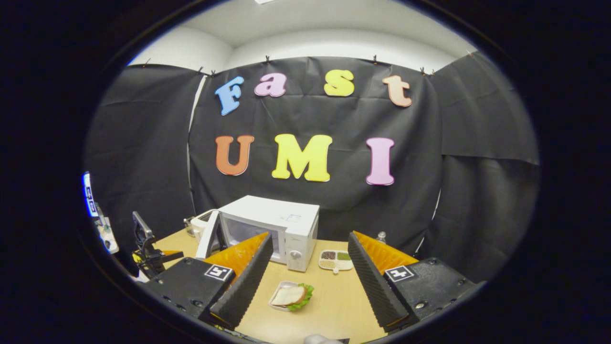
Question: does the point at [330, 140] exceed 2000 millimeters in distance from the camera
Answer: no

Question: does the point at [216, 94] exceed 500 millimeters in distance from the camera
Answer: yes

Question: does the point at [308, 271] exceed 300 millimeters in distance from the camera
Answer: yes

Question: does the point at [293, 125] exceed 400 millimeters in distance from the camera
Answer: yes

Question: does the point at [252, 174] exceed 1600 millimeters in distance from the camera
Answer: no

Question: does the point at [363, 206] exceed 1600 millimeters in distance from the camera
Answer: no

